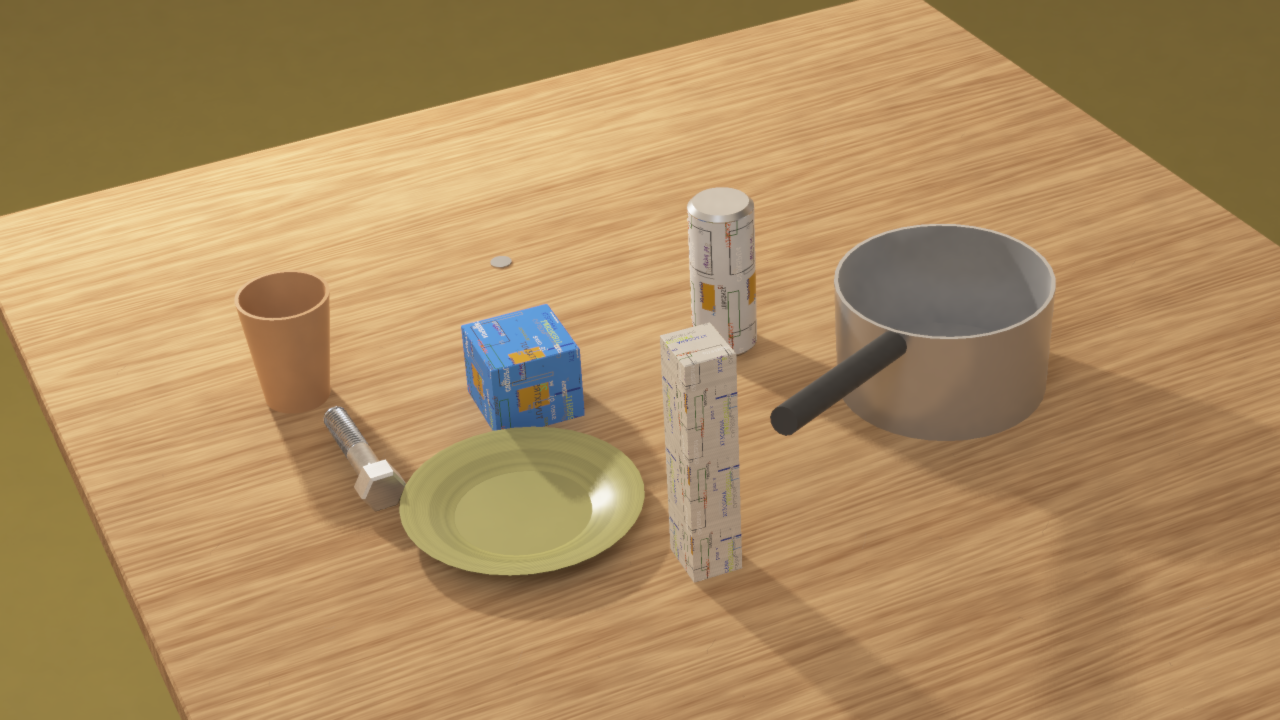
The real-world distance between the can seen at (723,265) and the box seen at (702,450) is approximately 0.28 m.
The distance separating the point at (1022,182) and the plate seen at (521,500) is roughly 0.63 m.
From where the picture was taken, the can seen at (723,265) is about 1.79 m away.
The point at (1051,243) and the point at (1002,296) are 0.16 m apart.
The box seen at (702,450) appears at a camera distance of 1.55 m.
Judging by eye, the plate seen at (521,500) is 1.69 m from the camera.
The depth gap between the point at (754,710) and the farther point at (509,363) is 0.24 m.
The actual distance between the point at (666,648) and the point at (598,460) is close to 0.21 m.
